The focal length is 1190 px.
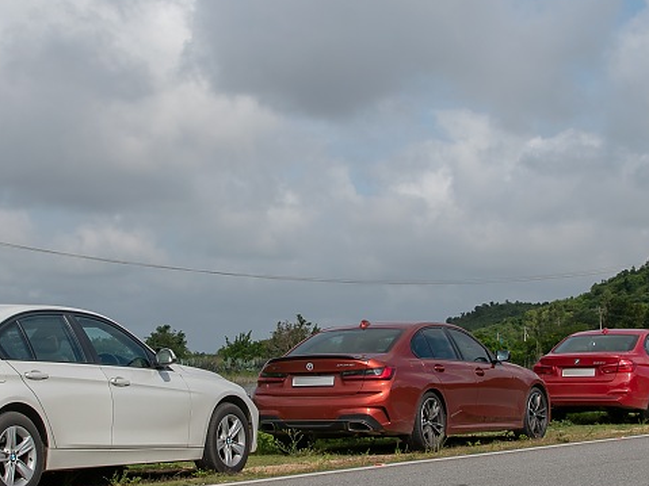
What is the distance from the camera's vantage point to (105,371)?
10.4 meters

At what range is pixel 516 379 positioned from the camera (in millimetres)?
15914

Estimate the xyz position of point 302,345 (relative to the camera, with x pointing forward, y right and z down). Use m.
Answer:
(14.52, -0.26, 1.25)

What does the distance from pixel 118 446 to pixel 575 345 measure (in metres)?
11.4

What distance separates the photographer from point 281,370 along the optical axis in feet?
45.8

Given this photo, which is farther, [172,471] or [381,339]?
[381,339]

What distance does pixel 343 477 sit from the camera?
11.2 metres

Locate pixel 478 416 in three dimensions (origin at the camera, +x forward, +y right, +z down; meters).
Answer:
(14.98, 1.91, 2.16)

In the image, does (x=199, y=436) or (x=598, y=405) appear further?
(x=598, y=405)

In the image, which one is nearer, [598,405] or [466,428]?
[466,428]

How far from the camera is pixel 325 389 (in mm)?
13560

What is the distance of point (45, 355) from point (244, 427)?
8.71 ft

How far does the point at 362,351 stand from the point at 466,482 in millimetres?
3560

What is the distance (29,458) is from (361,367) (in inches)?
194

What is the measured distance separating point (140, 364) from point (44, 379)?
4.79 ft

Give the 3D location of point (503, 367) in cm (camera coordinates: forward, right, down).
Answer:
(1582, 234, 163)

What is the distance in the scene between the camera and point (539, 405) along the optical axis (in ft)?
54.2

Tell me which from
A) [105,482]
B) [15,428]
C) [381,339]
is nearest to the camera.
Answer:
[15,428]

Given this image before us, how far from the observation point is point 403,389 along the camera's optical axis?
1350 cm

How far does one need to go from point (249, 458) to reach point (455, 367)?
281 centimetres

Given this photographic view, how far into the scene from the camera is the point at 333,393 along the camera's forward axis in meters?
13.5

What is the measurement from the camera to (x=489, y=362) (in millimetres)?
15709

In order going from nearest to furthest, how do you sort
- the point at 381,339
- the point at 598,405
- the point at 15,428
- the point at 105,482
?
1. the point at 15,428
2. the point at 105,482
3. the point at 381,339
4. the point at 598,405
